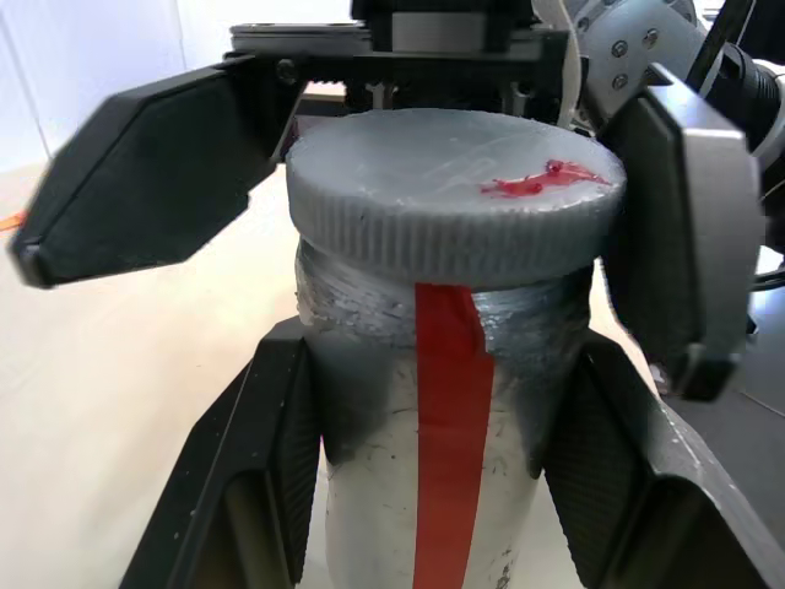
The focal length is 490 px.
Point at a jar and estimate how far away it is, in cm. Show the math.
Position in the image: (422, 490)
Opposite edges: (309, 349), (579, 349)
Size in the image = 579 − 309 = 270 px
True size ≈ 3.9 cm
Depth = focal length × true size ÷ size in the image = 490 × 3.9 ÷ 270 = 7.1 cm
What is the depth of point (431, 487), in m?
0.07
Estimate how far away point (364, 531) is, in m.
0.08
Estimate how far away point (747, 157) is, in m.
0.06
